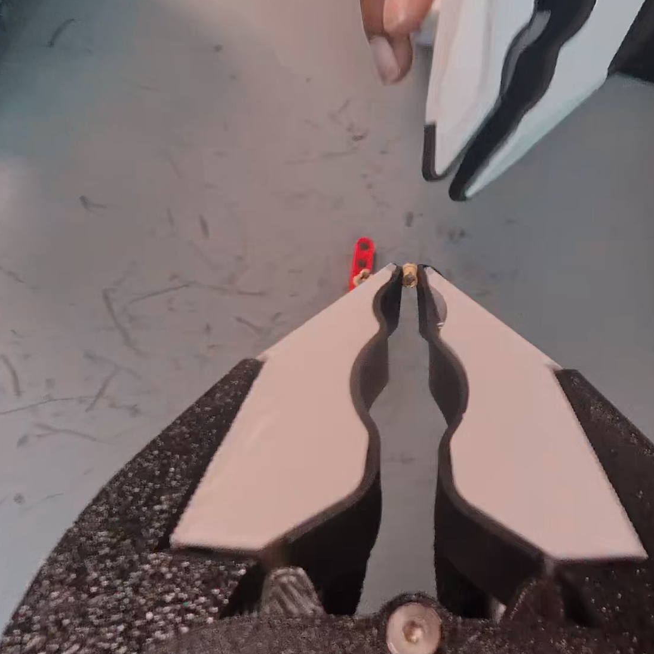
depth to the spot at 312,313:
0.196 m
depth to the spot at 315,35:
0.221 m
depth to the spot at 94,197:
0.186 m
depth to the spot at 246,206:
0.198 m
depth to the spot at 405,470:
0.192 m
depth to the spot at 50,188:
0.183 m
